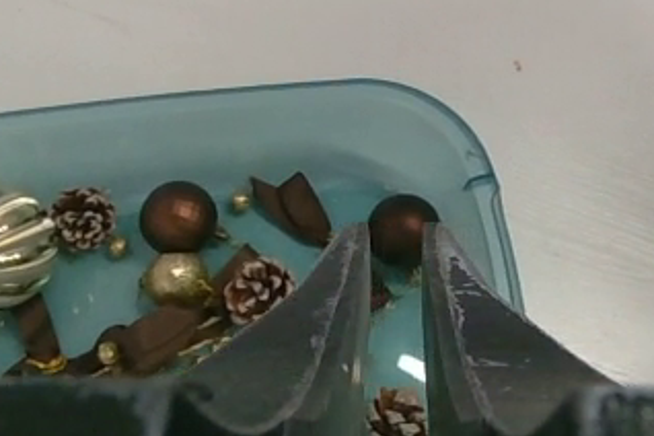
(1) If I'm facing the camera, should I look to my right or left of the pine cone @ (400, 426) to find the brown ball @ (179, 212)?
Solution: Right
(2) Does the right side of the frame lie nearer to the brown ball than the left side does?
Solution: No
